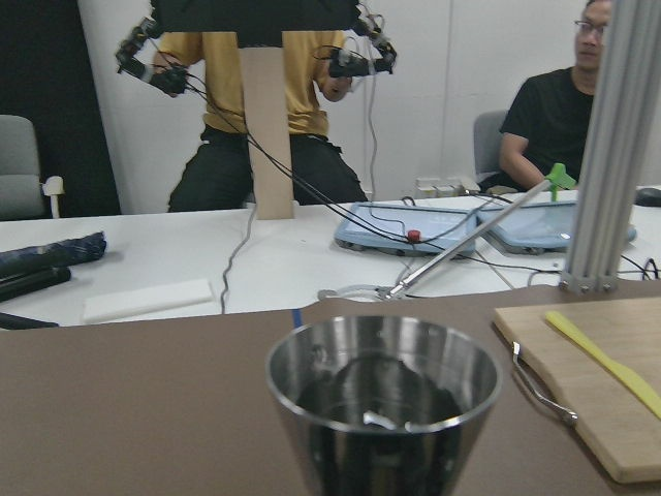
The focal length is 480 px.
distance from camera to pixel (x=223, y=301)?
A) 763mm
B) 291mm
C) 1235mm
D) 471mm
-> A
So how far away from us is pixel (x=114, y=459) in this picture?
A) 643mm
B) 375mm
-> B
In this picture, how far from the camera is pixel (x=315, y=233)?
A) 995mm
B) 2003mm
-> A
